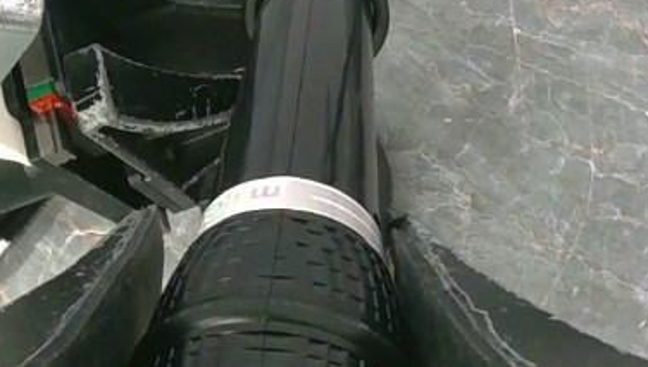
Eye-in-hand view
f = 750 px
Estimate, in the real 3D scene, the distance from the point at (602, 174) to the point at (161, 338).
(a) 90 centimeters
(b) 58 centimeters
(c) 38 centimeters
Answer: (c) 38 centimeters
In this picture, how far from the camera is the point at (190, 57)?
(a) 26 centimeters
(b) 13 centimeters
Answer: (a) 26 centimeters
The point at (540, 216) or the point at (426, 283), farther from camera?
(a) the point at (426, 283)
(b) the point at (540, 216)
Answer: (b) the point at (540, 216)
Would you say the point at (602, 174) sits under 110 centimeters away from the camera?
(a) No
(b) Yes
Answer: (b) Yes
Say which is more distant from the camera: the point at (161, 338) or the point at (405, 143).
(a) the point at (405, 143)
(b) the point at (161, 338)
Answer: (a) the point at (405, 143)
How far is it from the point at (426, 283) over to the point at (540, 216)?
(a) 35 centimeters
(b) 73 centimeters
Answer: (a) 35 centimeters
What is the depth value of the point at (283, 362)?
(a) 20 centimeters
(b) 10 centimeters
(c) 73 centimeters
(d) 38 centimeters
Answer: (b) 10 centimeters
